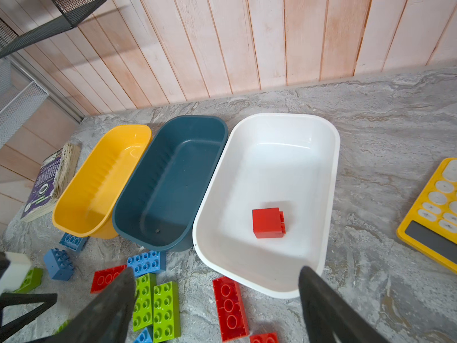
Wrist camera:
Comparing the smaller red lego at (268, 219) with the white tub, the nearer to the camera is the smaller red lego.
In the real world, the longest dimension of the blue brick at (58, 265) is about 68 millimeters.
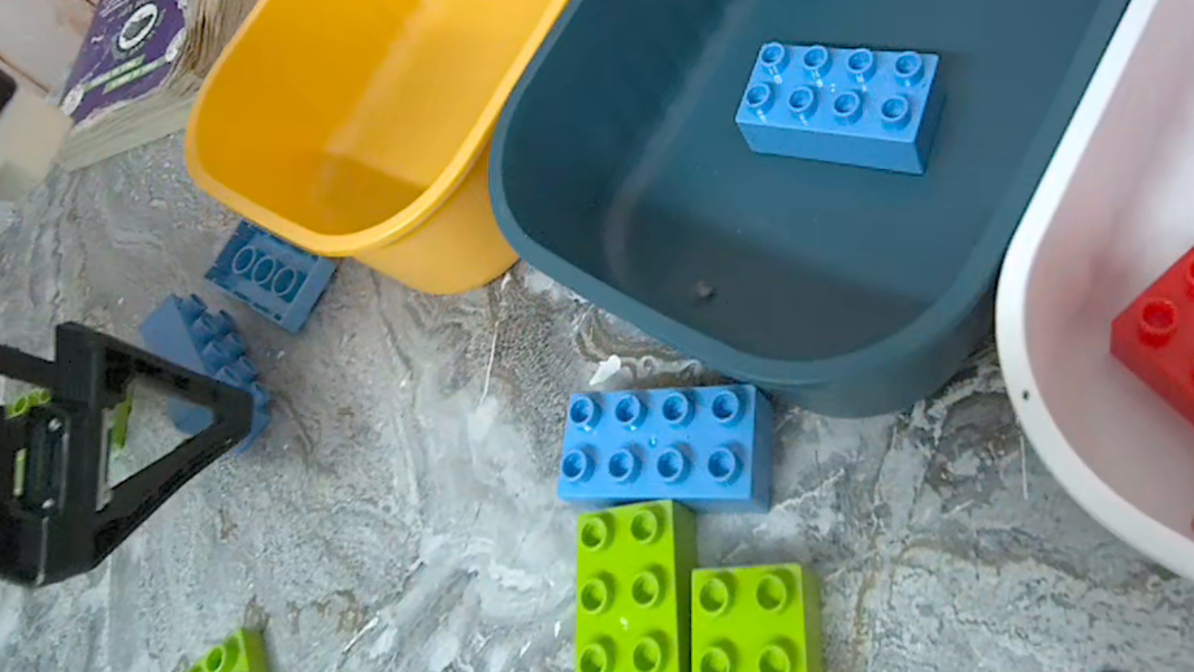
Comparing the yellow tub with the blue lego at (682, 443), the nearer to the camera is the blue lego.
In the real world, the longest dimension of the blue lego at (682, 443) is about 66 millimeters.
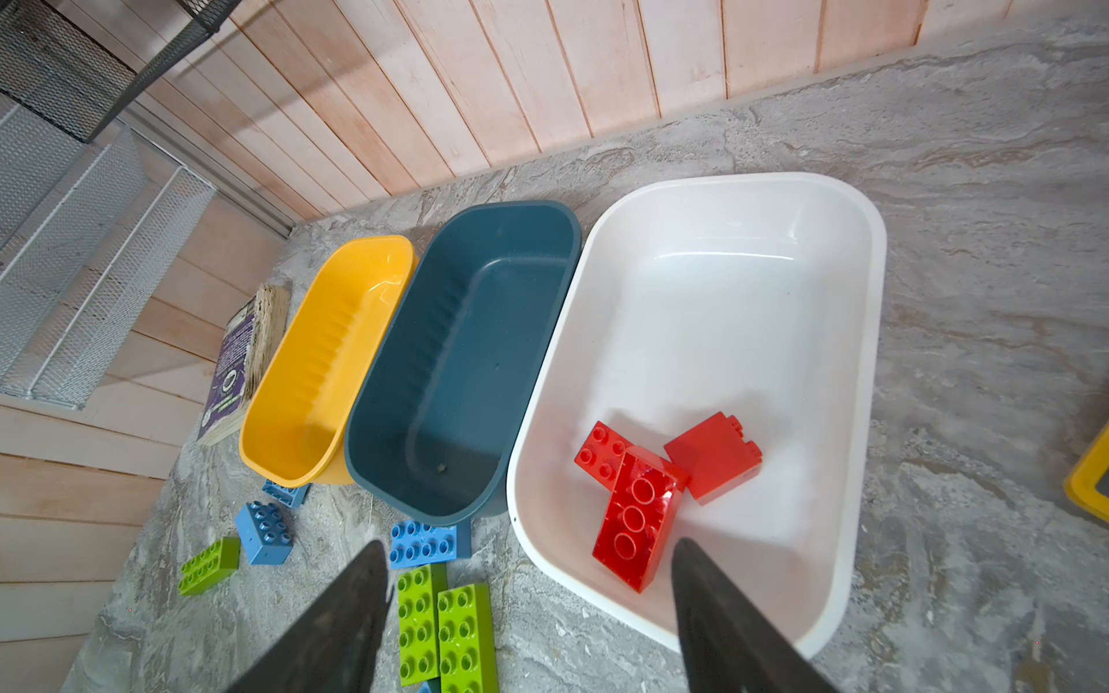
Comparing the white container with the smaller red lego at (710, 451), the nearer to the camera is the smaller red lego.
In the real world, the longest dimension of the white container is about 245 millimeters.
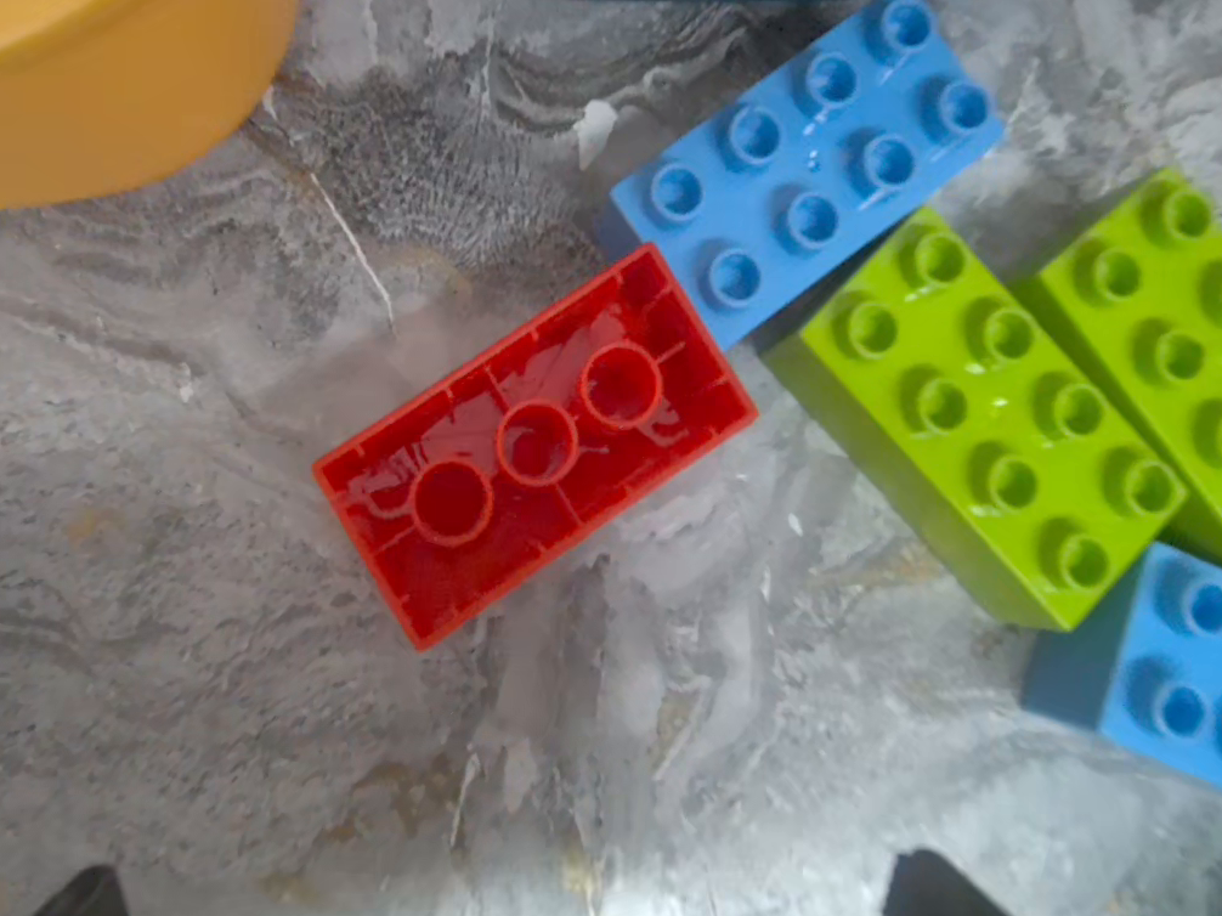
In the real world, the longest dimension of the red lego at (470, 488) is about 64 millimeters.
